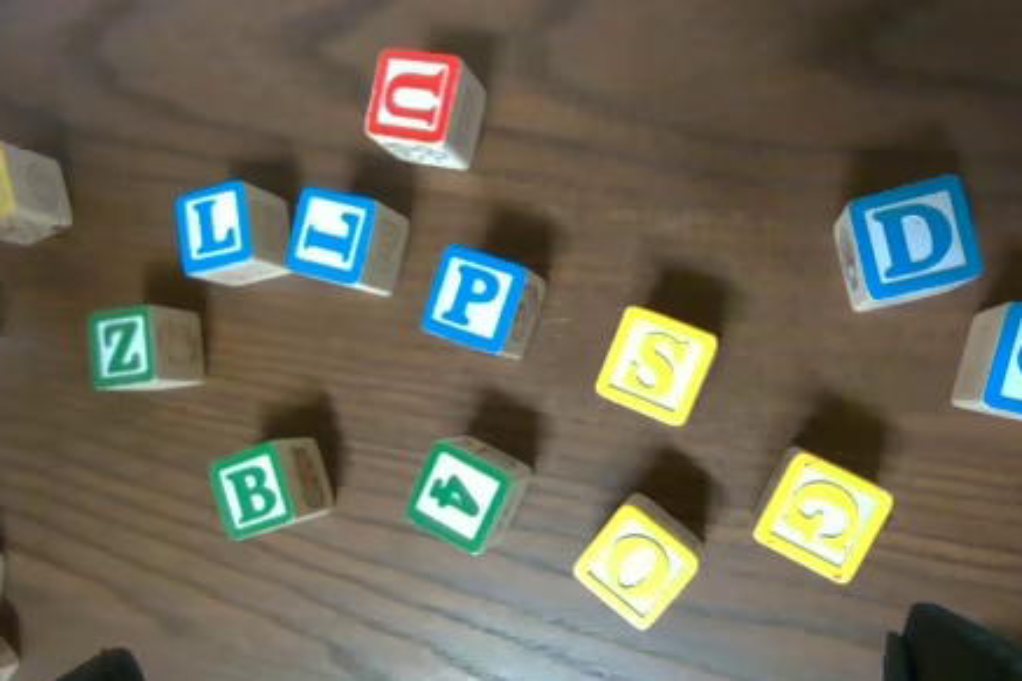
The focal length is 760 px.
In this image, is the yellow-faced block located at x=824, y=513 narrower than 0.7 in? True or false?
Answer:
False.
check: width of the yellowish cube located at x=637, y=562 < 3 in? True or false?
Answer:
True.
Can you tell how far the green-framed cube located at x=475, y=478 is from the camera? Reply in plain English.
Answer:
That's 9.9 in.
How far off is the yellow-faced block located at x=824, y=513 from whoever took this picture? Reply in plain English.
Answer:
I'd say 8.7 in.
